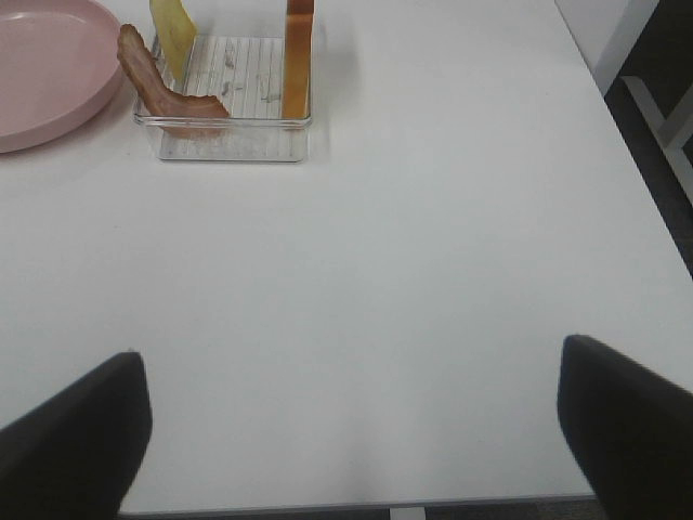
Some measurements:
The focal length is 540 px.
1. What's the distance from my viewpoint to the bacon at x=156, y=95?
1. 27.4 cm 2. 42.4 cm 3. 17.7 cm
2
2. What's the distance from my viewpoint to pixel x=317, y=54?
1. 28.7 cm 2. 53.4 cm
2
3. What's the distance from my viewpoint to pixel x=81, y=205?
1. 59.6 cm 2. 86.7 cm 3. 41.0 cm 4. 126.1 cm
3
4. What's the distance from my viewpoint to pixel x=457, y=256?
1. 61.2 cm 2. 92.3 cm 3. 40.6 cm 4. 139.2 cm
3
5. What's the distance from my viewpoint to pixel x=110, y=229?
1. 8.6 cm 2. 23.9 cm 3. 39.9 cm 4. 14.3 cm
3
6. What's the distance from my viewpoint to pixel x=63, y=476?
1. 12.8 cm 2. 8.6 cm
2
